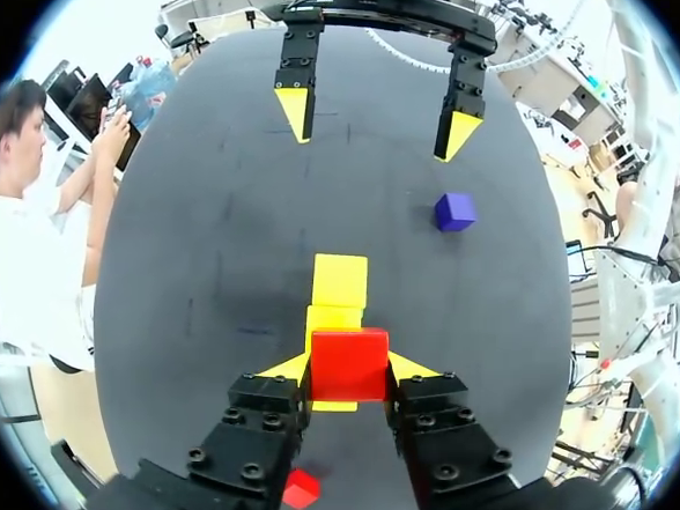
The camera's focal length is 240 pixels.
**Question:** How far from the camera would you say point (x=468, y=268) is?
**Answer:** Roughly 0.237 metres from the viewpoint.

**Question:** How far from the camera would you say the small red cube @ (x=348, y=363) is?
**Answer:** Roughly 0.090 metres from the viewpoint.

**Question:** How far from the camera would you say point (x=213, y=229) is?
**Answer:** Roughly 0.235 metres from the viewpoint.

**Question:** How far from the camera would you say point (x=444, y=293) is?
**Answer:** Roughly 0.229 metres from the viewpoint.

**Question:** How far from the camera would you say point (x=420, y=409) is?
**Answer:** Roughly 0.063 metres from the viewpoint.

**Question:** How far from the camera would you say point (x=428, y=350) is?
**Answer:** Roughly 0.213 metres from the viewpoint.

